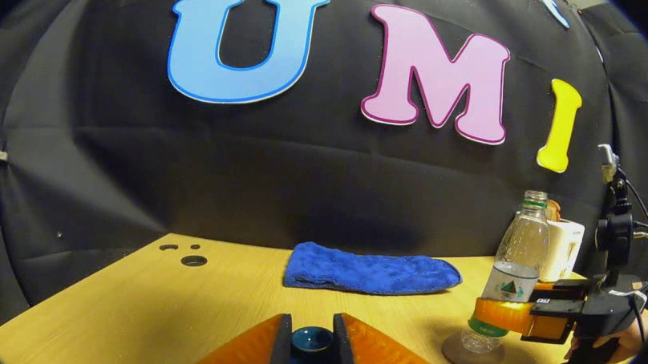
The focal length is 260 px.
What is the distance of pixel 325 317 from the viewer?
32.4cm

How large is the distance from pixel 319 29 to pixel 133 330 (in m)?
0.63

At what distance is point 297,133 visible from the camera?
0.48 meters

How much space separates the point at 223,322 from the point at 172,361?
106mm

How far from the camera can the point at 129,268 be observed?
350 mm

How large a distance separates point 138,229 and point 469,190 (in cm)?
82.1

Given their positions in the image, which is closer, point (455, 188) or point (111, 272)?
point (111, 272)

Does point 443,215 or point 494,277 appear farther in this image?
point 443,215

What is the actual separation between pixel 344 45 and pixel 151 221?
634 millimetres

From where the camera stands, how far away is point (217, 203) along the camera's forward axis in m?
0.52

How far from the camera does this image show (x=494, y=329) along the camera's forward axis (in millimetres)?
187

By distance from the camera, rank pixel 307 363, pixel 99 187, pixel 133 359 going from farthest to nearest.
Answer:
pixel 99 187 > pixel 133 359 > pixel 307 363

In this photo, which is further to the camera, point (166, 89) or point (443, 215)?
point (443, 215)

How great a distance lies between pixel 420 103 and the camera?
0.47 meters

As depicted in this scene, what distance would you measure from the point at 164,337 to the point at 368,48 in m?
0.62

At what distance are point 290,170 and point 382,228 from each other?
24.4 cm

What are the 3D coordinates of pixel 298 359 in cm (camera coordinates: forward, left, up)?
(9.6, 1.1, -9.7)

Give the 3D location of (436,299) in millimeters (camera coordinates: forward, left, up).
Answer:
(384, -207, -234)

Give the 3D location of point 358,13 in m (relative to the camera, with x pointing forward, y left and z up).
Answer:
(0.411, -0.077, 0.390)

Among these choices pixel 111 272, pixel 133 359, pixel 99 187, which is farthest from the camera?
pixel 99 187

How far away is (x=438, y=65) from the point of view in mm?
441

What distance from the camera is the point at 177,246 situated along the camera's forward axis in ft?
1.66

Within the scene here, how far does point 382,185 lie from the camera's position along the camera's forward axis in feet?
1.69
